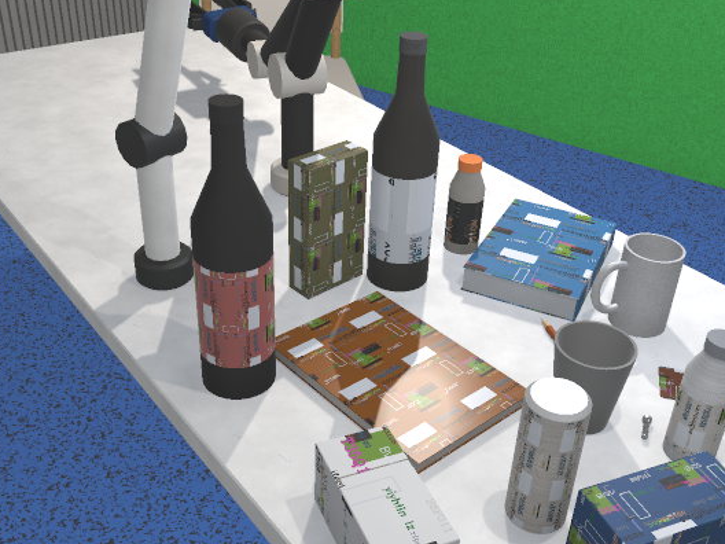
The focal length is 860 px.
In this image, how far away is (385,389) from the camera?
864 millimetres

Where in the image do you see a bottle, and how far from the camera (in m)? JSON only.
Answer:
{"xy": [404, 177], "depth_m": 0.960}

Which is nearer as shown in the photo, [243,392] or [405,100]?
[243,392]

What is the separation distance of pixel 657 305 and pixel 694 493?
32.2 cm

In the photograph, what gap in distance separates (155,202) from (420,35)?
34.8cm

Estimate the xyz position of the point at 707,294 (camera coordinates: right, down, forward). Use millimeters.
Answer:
(427, 28, 1062)

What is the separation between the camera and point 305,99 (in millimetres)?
1180

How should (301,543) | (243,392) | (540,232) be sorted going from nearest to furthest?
1. (301,543)
2. (243,392)
3. (540,232)

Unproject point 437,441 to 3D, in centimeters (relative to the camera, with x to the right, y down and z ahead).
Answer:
(7.0, 15.9, 80.3)

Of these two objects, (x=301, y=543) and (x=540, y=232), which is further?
(x=540, y=232)

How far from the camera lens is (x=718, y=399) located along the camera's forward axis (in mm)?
758

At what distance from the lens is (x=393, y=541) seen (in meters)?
0.633

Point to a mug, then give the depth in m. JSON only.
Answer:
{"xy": [641, 285], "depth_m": 0.947}

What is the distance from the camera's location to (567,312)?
1000 mm

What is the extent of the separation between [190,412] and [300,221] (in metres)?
0.255

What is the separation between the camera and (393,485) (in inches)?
26.78

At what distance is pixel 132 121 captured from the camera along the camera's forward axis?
925 mm

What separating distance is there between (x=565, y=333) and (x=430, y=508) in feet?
0.855

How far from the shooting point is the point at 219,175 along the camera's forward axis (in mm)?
757
